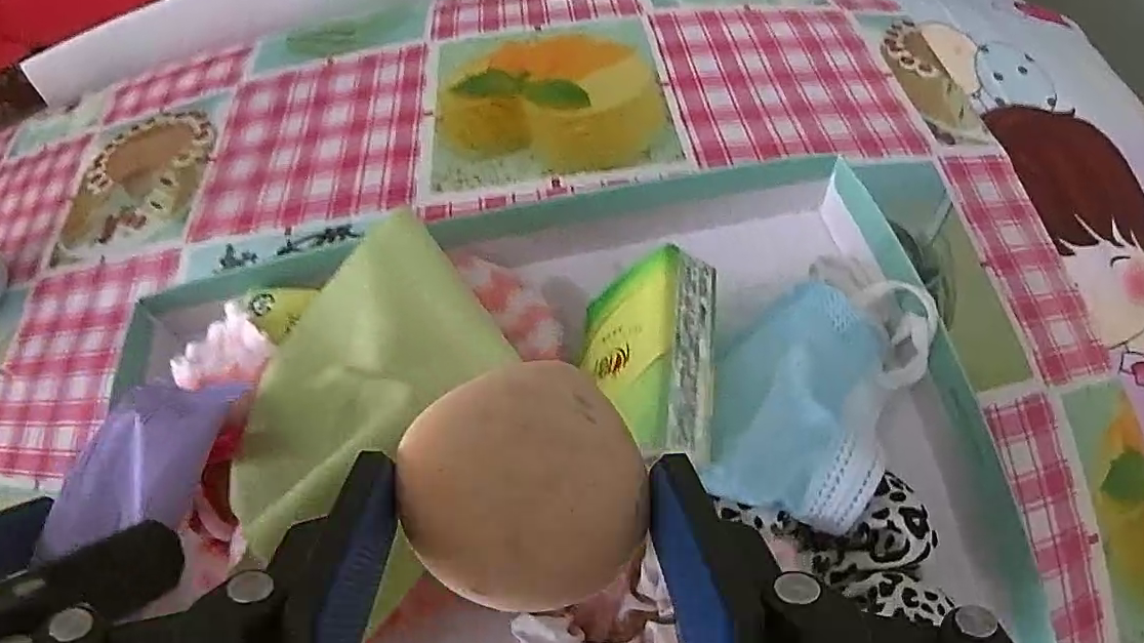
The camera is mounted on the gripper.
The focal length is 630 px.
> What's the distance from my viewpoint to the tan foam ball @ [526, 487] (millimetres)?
The camera is 108mm from the tan foam ball @ [526, 487].
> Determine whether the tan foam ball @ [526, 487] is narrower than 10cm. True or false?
True
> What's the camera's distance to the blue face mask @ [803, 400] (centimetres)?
Approximately 15.6cm.
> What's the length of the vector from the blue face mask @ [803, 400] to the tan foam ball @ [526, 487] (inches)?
approx 3.5in
